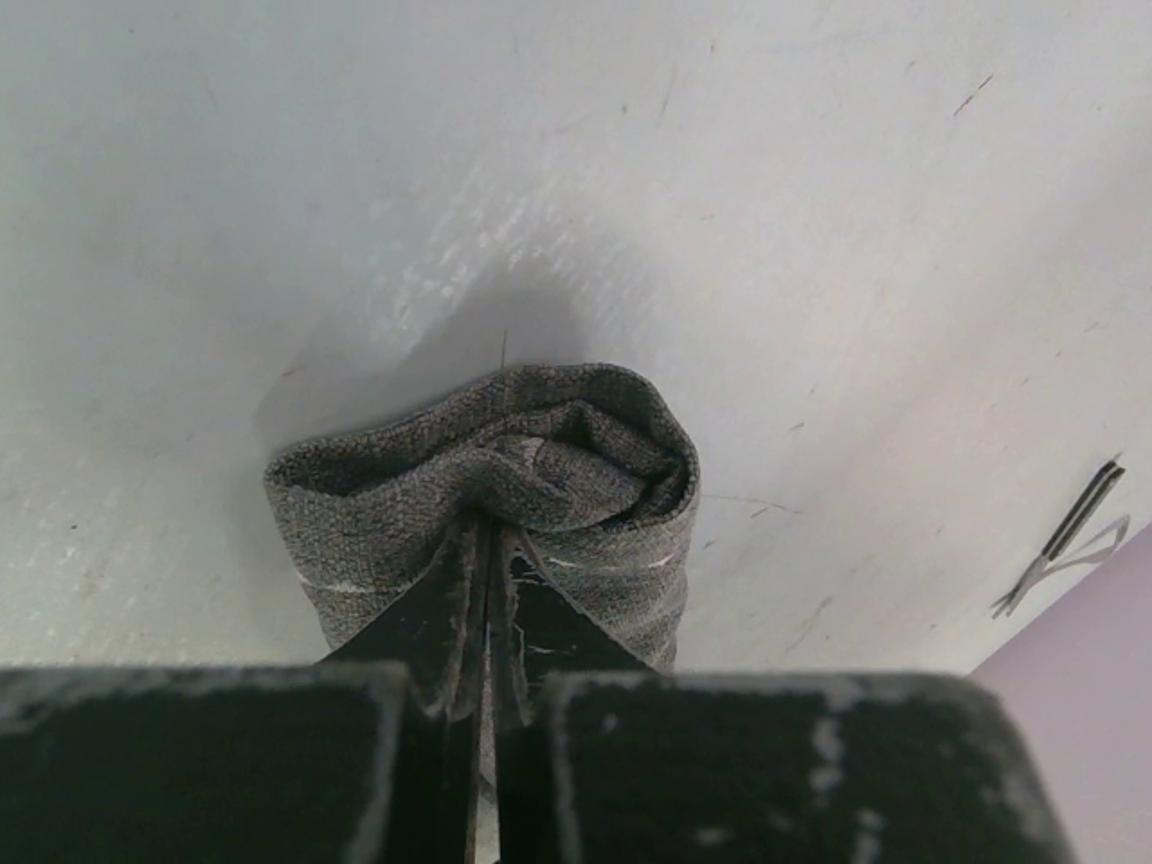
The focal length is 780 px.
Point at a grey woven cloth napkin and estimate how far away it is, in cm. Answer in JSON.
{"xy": [555, 449], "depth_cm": 14.3}
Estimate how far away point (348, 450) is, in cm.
12.9
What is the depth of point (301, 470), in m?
0.127
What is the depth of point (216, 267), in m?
0.099
